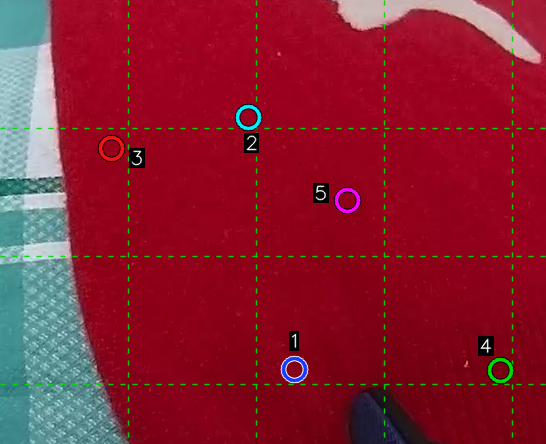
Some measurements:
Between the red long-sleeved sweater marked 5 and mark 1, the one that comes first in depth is mark 1.
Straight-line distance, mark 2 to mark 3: 0.043 metres.
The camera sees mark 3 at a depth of 0.134 metres.
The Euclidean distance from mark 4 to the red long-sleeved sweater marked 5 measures 0.062 metres.
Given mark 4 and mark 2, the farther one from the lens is mark 2.
